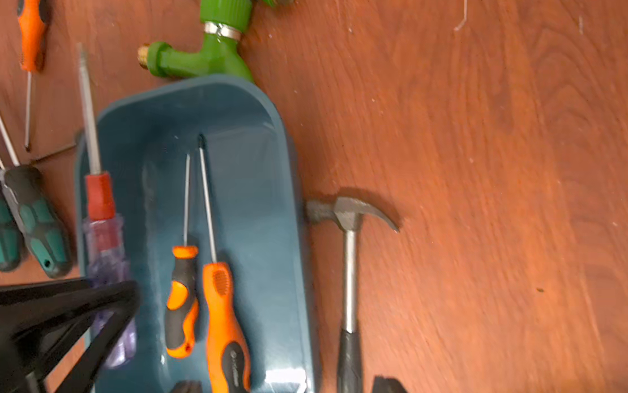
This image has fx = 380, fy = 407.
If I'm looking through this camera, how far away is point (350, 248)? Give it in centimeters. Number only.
27.0

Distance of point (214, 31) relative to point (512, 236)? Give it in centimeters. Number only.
24.7

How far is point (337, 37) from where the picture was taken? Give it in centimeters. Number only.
28.3

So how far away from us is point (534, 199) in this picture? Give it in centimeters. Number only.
25.1

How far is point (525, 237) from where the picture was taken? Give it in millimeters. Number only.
252

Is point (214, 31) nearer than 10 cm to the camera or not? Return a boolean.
false

